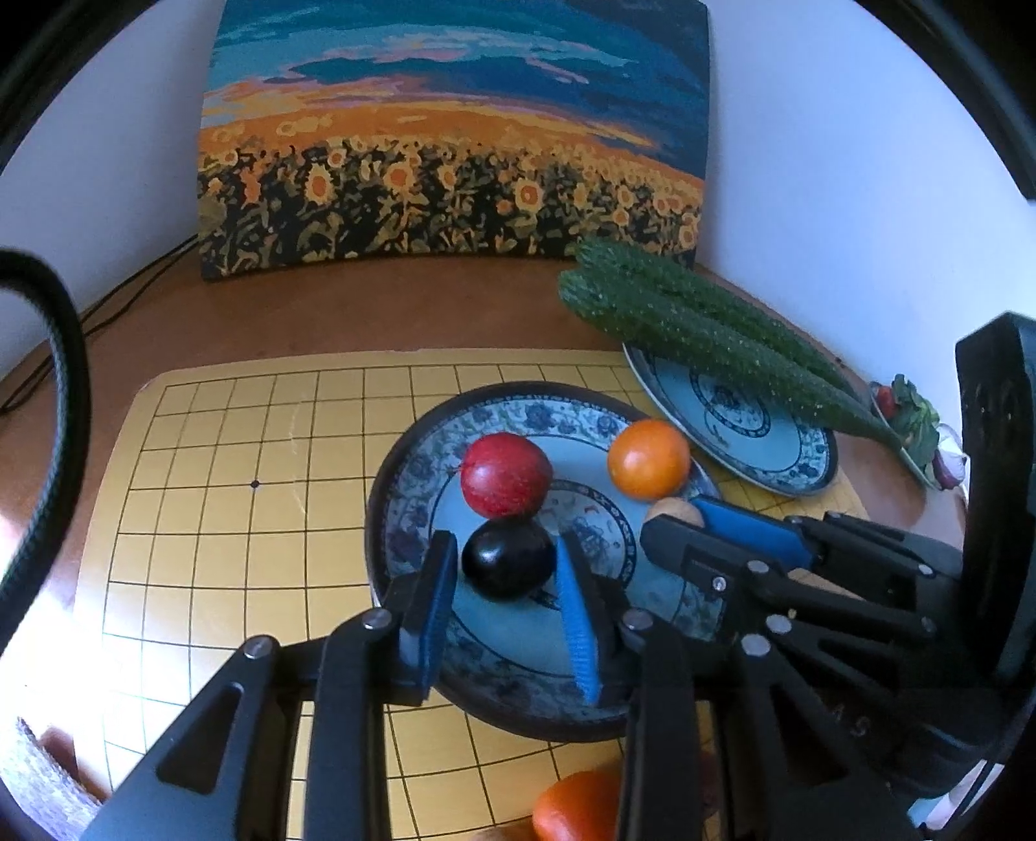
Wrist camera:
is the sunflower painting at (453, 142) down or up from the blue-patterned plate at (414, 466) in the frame up
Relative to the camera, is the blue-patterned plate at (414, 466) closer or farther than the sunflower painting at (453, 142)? closer
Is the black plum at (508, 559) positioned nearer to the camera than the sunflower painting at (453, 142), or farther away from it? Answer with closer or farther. closer
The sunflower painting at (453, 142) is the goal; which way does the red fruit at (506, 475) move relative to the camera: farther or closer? farther
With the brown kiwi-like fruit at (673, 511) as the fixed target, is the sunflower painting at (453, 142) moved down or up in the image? down
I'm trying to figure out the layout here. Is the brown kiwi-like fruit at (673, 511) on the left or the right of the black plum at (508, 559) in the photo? right
